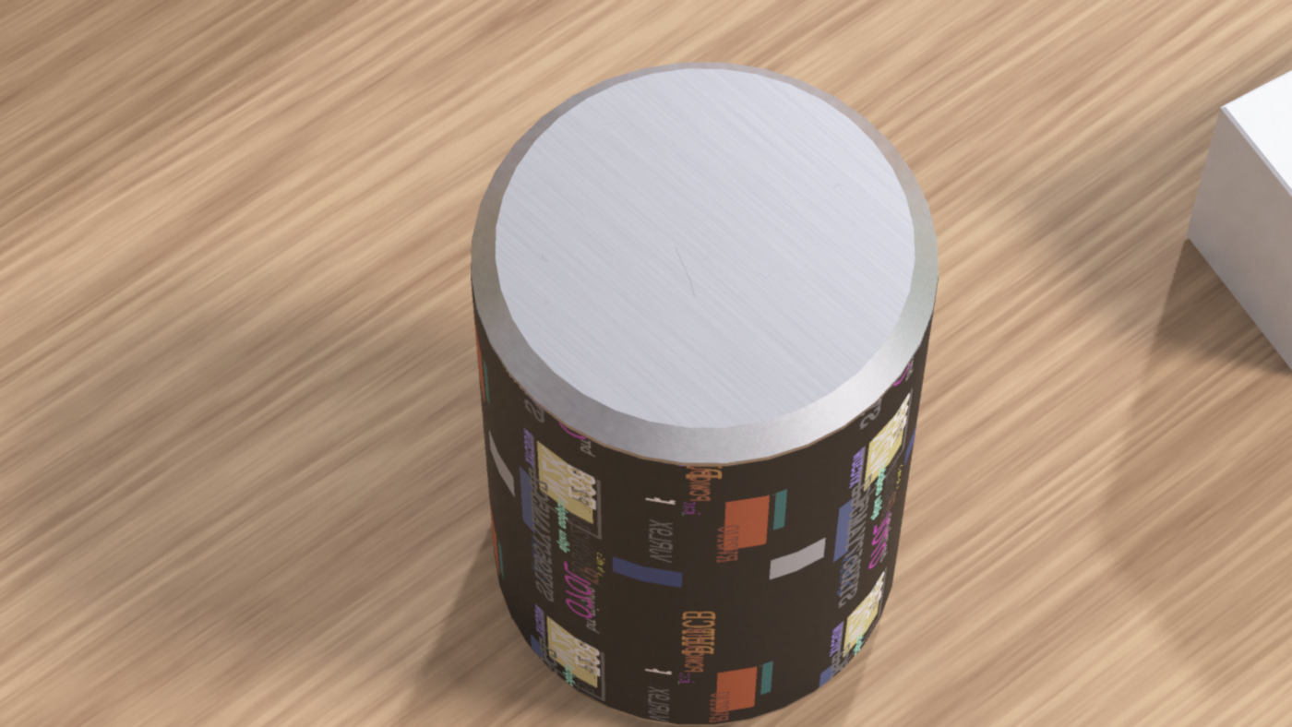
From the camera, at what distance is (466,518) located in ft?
2.09

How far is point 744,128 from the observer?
1.799 feet

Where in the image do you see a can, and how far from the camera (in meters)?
(700, 386), 0.525 meters

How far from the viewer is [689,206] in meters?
0.54

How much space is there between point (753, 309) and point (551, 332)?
3.2 cm

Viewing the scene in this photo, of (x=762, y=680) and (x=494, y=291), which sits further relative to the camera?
(x=762, y=680)

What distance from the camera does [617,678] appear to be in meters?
0.60

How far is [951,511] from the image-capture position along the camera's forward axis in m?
0.64

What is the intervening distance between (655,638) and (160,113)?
0.17 meters

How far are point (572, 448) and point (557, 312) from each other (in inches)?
0.84

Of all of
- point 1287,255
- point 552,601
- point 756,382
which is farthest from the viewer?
point 1287,255

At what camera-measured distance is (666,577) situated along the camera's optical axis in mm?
559

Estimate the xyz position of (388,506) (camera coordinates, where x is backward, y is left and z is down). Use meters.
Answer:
(-0.638, 0.048, 0.027)

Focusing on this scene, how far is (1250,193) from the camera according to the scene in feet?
2.08

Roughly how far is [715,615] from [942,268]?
120mm

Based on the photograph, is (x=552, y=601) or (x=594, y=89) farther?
(x=552, y=601)

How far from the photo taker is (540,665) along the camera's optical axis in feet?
2.04

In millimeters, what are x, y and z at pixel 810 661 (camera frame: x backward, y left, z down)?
(-602, -29, 52)
